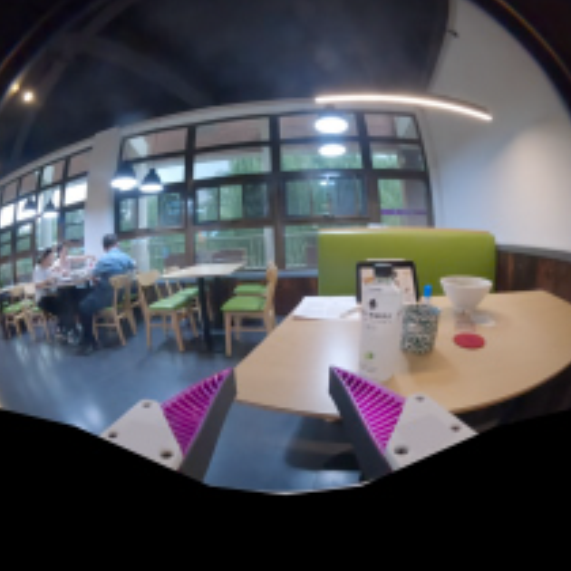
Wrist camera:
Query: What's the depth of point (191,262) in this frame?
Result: That's 3.25 m.
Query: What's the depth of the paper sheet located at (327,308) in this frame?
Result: That's 0.84 m.
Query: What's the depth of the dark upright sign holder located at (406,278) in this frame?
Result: That's 0.86 m.
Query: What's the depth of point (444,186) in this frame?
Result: That's 2.51 m.
